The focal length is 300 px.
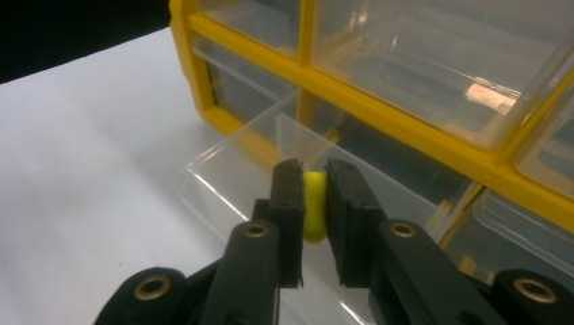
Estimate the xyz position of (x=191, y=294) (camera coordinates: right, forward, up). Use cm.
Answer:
(-1.9, 6.0, -2.7)

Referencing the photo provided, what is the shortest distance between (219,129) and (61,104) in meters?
0.206

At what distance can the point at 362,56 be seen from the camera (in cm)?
16.2

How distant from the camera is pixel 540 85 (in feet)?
0.374

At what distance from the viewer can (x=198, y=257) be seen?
0.229m

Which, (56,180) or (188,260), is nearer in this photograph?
(188,260)

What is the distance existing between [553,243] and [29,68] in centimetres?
56.3

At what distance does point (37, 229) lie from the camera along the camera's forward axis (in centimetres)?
24.3

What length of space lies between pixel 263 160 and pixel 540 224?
152mm

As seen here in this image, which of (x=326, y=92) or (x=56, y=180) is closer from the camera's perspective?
(x=326, y=92)

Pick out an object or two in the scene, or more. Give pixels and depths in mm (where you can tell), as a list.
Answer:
- small yellow earplug (313,206): 98 mm
- clear pulled-out drawer (224,163)

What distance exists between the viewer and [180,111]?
13.60 inches

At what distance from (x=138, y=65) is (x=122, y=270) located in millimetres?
297

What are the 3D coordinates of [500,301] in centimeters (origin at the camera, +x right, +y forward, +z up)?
(4.1, 5.6, -2.7)

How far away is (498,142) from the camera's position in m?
0.135

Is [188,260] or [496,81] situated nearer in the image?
[496,81]

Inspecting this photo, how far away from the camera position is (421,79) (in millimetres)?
146

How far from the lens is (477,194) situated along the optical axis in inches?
5.85
